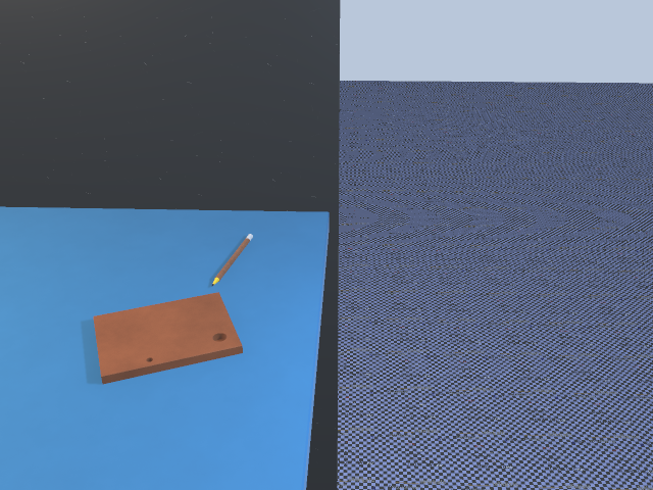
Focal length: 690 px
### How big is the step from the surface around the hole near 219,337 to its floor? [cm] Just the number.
1

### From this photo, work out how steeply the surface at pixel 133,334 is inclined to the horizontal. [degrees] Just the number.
0

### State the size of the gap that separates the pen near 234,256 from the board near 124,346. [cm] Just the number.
3

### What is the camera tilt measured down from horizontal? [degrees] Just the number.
29

